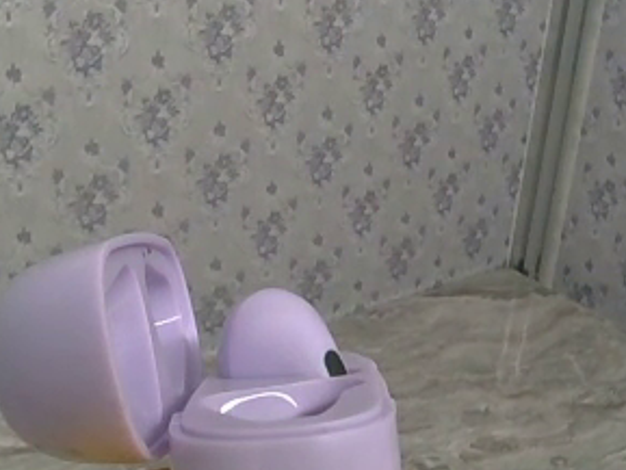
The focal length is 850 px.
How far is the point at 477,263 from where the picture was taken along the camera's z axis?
3.328ft

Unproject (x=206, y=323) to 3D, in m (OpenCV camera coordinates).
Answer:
(-0.100, 0.083, 0.802)

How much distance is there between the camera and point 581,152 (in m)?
0.976

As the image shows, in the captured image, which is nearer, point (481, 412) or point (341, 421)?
point (341, 421)

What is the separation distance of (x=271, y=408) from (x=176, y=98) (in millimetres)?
644

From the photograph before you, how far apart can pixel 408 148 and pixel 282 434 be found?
82.5 cm

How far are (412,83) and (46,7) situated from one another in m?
0.379

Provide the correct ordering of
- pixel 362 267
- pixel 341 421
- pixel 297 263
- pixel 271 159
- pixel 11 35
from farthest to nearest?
pixel 362 267 → pixel 297 263 → pixel 271 159 → pixel 11 35 → pixel 341 421

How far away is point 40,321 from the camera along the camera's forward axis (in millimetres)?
72

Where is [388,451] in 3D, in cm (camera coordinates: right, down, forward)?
(0.6, 1.8, 7.2)

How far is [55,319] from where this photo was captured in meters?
0.071

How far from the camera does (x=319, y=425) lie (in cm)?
6.8

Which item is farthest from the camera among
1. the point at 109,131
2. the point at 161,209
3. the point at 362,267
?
the point at 362,267

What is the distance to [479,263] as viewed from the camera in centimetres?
101.7

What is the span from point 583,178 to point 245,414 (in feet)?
3.156

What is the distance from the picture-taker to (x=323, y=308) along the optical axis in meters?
0.888

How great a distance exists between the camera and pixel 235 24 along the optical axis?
2.319ft

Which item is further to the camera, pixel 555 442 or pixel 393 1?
pixel 393 1

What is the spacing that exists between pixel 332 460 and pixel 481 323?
83.4 centimetres

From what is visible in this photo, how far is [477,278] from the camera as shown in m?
0.976

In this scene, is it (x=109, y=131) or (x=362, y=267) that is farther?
(x=362, y=267)

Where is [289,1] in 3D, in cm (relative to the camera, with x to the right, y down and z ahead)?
(-2.1, -20.2, 73.0)
